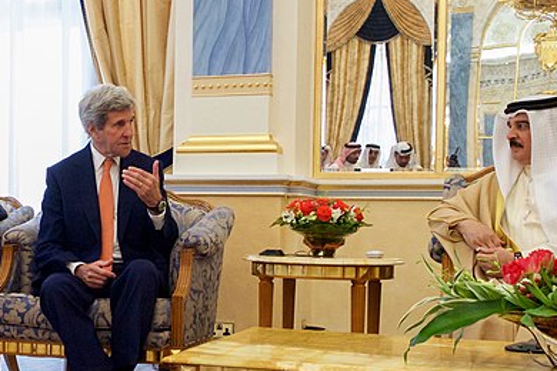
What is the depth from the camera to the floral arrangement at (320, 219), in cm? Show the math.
Edges: (272, 224), (369, 224)
Physical size across the view ≈ 38.7 cm
Size in the image = 369 - 272 = 97 px
Focal length ≈ 970 px
Distance from the camera = focal length · physical size / size in the image = 970 · 38.7 / 97 = 387.0 cm
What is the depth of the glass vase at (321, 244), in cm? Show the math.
Edges: (302, 240), (344, 243)
Physical size across the view ≈ 17.1 cm
Size in the image = √((344 - 302)² + (243 - 240)²) = 42 px
Distance from the camera = focal length · physical size / size in the image = 970 · 17.1 / 42 = 394.9 cm
